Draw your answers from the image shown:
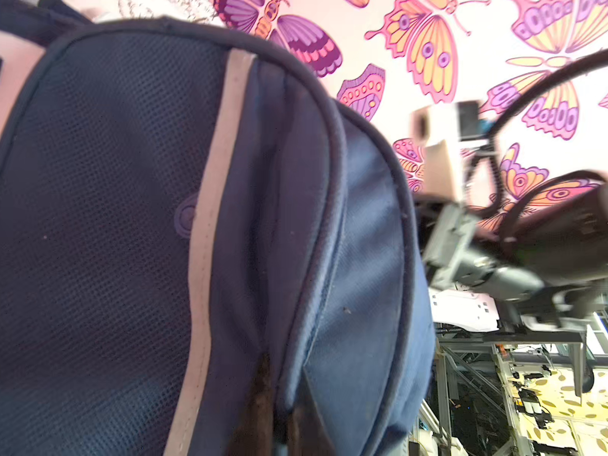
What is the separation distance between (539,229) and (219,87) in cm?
25.1

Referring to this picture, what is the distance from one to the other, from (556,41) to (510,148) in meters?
0.16

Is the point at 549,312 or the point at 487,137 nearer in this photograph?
the point at 487,137

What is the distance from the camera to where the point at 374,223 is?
92 millimetres

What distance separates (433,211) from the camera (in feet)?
0.65

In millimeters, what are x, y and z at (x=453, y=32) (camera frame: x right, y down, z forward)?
(247, -307, 448)

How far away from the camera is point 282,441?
0.06 m

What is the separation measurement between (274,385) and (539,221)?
242mm

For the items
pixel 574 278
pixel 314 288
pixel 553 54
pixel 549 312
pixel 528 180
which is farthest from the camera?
pixel 528 180

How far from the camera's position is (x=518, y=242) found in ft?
0.75

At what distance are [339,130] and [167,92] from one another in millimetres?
59

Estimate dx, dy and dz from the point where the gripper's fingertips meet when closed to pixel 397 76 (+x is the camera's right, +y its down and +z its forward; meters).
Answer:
(0.187, -0.322, 0.412)

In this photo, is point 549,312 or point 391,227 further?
point 549,312

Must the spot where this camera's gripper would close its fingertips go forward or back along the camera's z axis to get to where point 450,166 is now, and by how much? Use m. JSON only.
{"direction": "forward", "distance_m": 0.125}

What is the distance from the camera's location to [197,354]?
0.327ft

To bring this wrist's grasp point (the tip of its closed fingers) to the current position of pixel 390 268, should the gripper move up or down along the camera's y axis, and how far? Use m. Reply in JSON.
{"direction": "up", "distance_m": 0.036}

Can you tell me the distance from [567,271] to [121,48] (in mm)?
294

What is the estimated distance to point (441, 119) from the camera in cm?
21.6

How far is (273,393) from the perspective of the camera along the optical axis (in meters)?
0.08

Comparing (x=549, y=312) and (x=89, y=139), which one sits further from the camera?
(x=549, y=312)

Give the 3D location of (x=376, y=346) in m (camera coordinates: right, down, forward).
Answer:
(0.024, 0.037, 0.090)

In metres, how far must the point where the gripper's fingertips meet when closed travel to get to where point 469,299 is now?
0.48

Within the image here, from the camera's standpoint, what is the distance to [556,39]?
0.43 m

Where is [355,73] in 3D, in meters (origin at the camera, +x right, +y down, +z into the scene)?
(0.101, -0.291, 0.522)

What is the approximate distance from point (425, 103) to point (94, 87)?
0.57m

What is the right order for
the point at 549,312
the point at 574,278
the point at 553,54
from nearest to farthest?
the point at 574,278
the point at 549,312
the point at 553,54

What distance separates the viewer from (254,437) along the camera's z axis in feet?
0.20
